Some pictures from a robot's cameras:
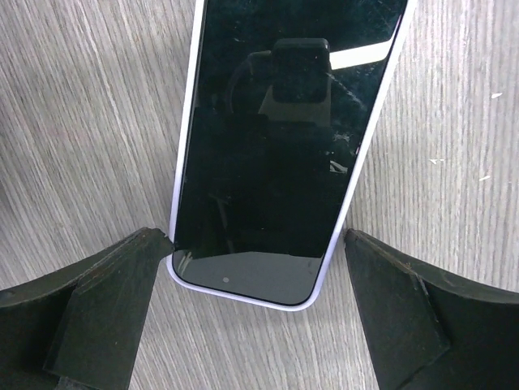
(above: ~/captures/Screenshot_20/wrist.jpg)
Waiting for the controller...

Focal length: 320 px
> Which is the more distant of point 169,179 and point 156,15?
point 169,179
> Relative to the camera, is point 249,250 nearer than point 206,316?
yes
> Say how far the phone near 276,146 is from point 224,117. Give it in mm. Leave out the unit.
24
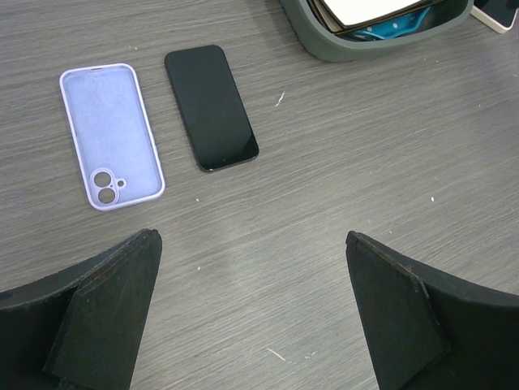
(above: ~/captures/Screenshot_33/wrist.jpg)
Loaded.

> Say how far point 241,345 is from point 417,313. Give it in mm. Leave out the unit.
287
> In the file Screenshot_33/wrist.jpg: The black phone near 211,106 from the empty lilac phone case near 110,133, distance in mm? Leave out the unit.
111
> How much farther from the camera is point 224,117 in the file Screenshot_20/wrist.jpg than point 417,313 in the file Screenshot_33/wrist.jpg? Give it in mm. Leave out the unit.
46
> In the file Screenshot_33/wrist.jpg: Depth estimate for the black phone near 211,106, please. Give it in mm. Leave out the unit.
361
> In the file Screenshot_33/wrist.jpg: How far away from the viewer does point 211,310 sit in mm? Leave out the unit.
333
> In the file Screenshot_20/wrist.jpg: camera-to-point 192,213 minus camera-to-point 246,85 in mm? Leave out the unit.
22
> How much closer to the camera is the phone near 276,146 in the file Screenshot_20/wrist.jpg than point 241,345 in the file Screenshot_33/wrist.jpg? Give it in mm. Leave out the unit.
202
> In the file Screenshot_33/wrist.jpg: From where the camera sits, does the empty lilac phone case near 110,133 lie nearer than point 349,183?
yes
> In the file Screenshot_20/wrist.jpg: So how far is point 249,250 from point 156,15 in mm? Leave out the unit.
107
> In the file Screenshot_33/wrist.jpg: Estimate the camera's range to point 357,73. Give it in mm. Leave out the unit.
423
